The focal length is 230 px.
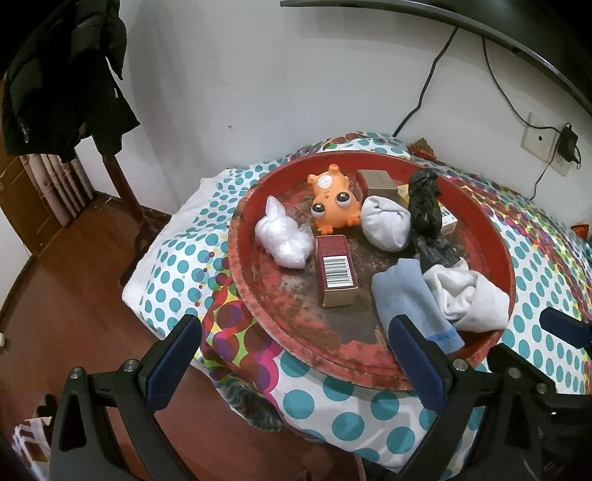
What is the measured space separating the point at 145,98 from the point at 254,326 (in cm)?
93.6

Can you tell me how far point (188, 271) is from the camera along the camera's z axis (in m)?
0.372

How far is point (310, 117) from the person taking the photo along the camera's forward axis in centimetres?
47.5

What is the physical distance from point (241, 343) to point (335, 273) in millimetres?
101

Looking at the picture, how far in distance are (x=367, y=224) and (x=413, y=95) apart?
347 mm

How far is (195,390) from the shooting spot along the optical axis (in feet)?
2.213

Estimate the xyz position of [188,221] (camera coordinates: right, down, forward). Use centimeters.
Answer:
(-26.7, -7.4, 52.4)

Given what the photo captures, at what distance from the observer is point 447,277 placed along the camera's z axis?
0.496ft

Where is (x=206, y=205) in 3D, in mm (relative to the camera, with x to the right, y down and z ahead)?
(-233, -120, 563)

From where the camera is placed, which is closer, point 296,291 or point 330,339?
point 330,339

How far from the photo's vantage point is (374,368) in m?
0.161

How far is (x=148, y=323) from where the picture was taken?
36.1 cm

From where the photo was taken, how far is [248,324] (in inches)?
7.64

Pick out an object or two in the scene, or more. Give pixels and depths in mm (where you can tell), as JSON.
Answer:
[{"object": "white plastic bag", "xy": [283, 240], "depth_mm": 216}, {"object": "black bag", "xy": [427, 207], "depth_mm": 190}, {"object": "red barcode box", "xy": [337, 273], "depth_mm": 190}, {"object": "black coat", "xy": [63, 74]}, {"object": "rolled white sock", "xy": [387, 224], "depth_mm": 210}, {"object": "orange toy", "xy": [335, 201], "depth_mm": 237}]

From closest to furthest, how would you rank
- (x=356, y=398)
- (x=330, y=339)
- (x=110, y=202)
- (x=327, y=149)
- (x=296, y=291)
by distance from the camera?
(x=356, y=398), (x=330, y=339), (x=296, y=291), (x=327, y=149), (x=110, y=202)

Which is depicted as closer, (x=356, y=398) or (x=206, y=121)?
(x=356, y=398)

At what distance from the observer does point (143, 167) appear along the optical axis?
927mm

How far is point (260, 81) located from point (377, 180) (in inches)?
16.66
